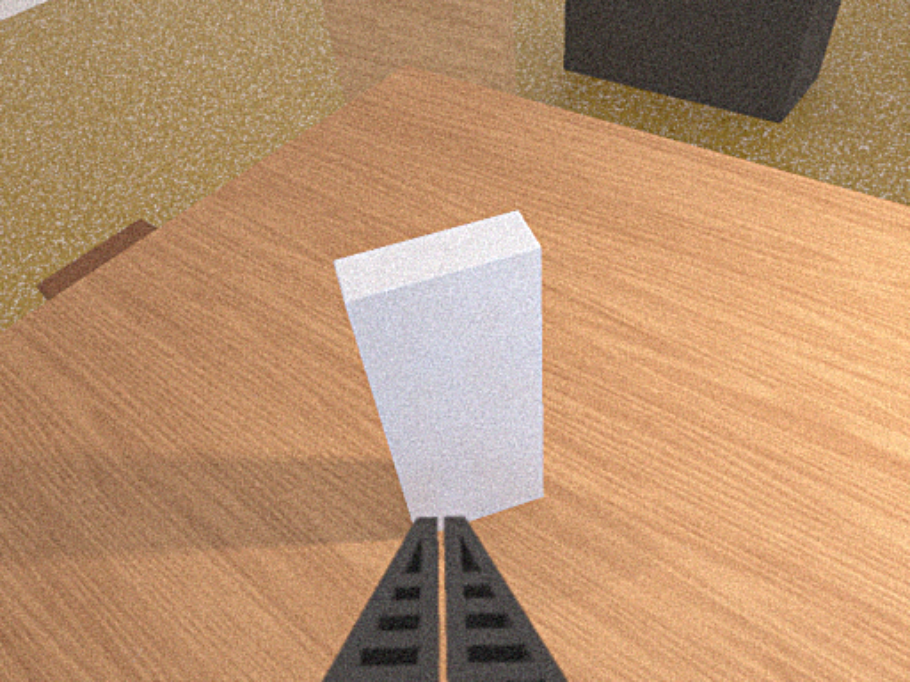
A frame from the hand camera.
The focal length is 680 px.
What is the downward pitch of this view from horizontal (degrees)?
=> 47 deg
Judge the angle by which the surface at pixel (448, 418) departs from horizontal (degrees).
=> 90 deg
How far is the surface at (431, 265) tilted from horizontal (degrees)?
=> 1 deg
